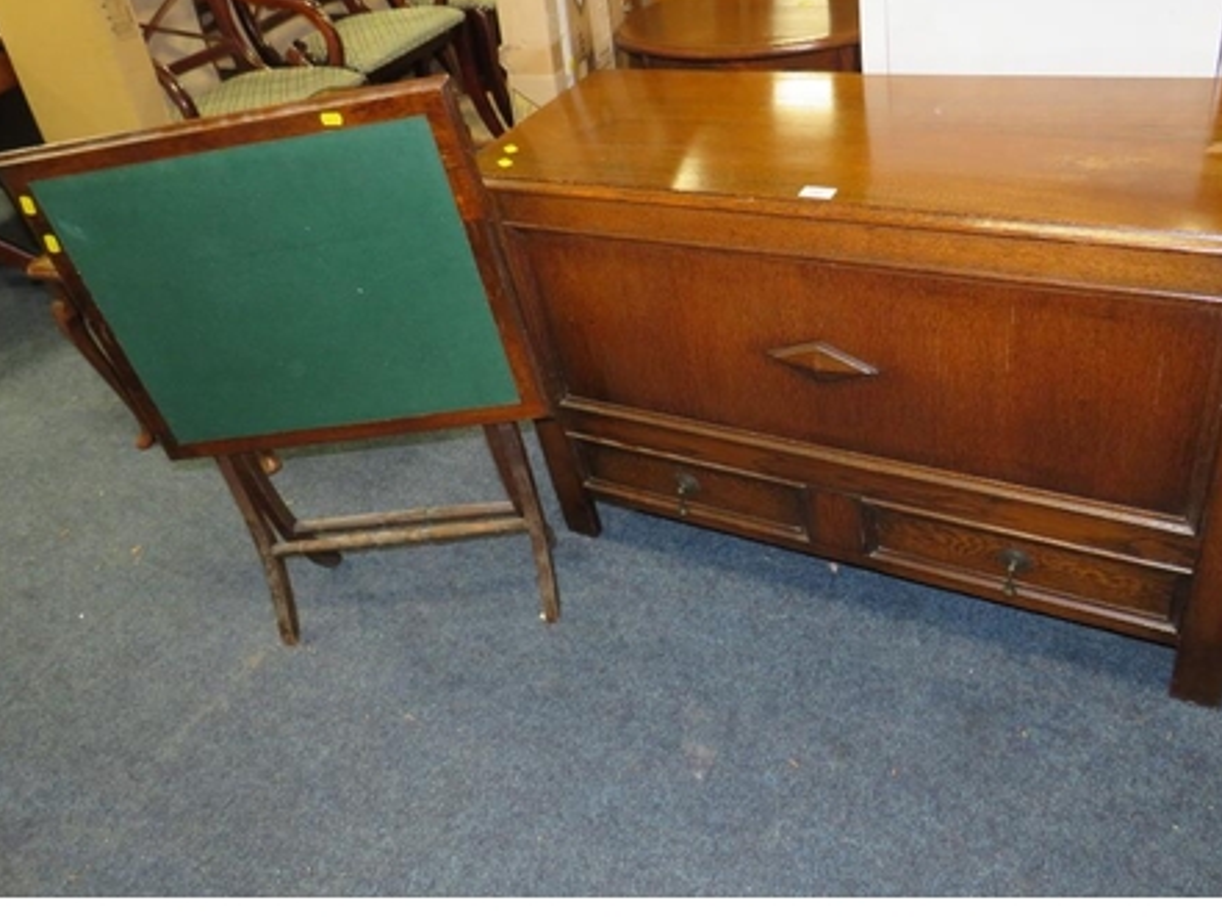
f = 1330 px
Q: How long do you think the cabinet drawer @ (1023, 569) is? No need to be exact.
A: It's 0.4 meters long.
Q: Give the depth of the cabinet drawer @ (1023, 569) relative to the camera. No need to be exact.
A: I'd say 1.7 meters.
